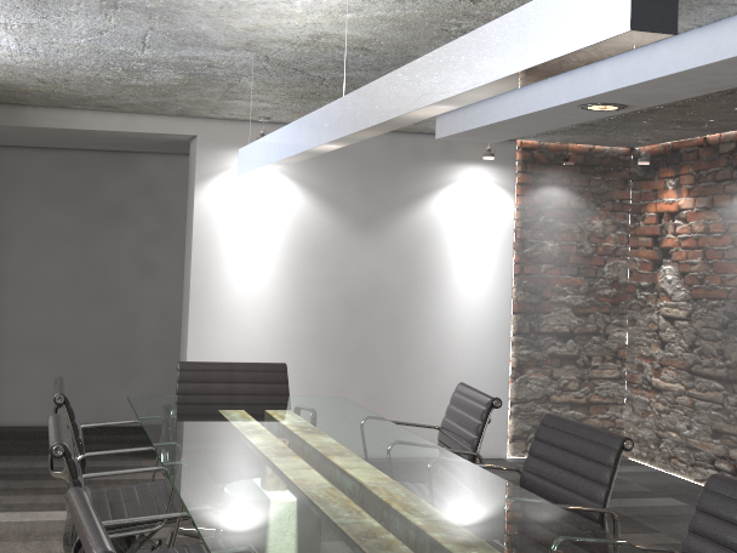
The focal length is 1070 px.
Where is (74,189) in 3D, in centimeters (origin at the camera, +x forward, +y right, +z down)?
(780, -216, -63)

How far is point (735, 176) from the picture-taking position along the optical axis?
5.00 meters

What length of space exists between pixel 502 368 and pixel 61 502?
10.2ft

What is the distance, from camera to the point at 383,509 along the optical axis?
8.50 feet

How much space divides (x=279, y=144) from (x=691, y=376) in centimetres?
265

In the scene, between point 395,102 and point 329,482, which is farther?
point 329,482

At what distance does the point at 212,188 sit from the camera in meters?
6.73

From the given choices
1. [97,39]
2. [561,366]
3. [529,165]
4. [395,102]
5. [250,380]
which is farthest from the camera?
[529,165]

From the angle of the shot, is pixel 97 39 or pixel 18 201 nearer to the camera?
pixel 97 39

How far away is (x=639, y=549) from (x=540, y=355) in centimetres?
459

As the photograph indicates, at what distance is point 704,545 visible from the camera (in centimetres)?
247

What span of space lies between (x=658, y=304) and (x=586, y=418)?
3.31 feet

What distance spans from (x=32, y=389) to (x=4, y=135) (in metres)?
1.93

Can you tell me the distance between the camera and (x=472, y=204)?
23.8 feet

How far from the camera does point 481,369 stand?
7.29m

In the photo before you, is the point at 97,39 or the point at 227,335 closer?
the point at 97,39

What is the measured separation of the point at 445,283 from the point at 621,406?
5.44ft

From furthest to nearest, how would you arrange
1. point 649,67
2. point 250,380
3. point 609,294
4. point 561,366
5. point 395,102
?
point 561,366, point 609,294, point 250,380, point 649,67, point 395,102

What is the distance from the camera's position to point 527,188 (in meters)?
7.13

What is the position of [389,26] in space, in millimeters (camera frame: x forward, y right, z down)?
(3866, 78, -911)

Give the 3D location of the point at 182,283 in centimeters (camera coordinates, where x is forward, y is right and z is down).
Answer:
(805, -140, 5)

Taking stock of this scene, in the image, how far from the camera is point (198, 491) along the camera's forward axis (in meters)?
2.69

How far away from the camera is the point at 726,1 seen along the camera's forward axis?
132 inches
